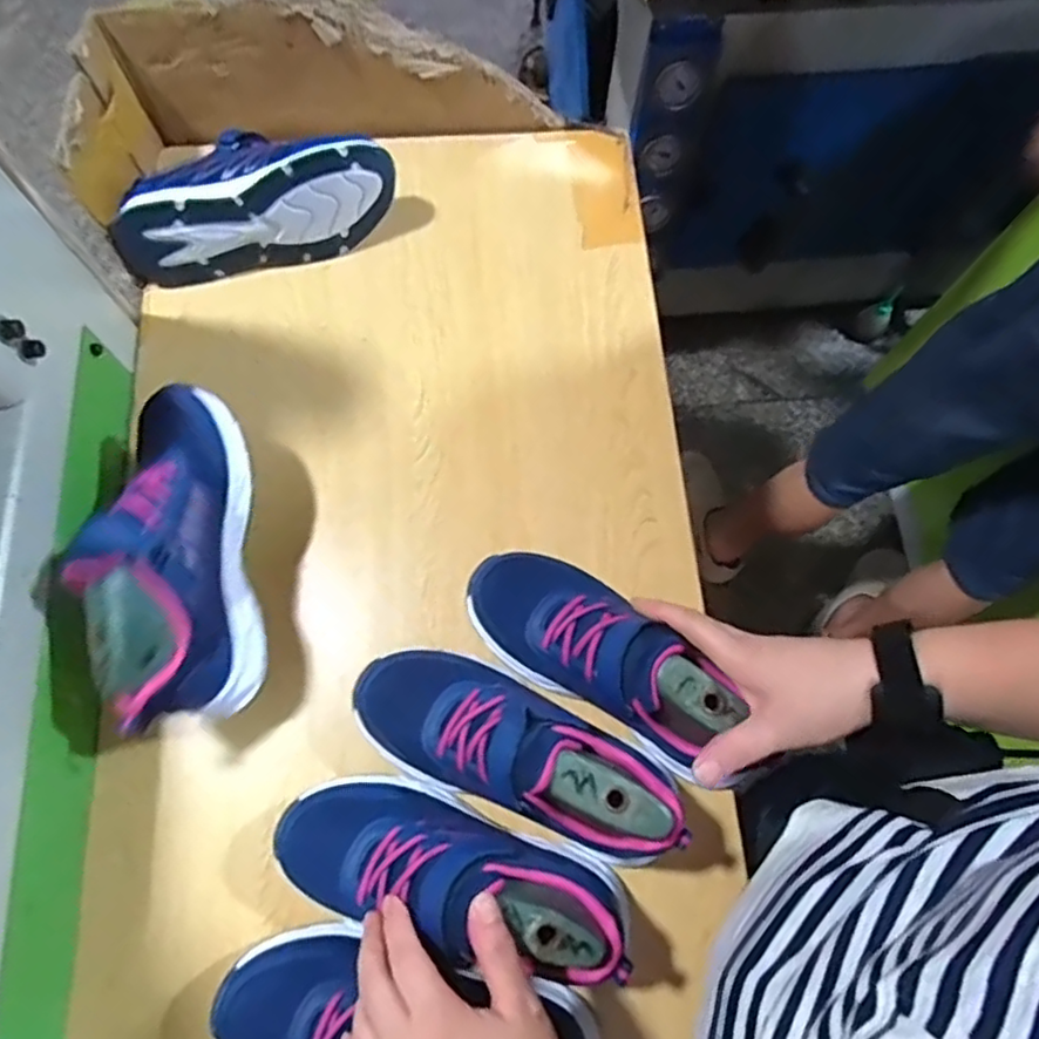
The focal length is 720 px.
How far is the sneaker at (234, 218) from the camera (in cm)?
64.9
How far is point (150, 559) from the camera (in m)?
0.477
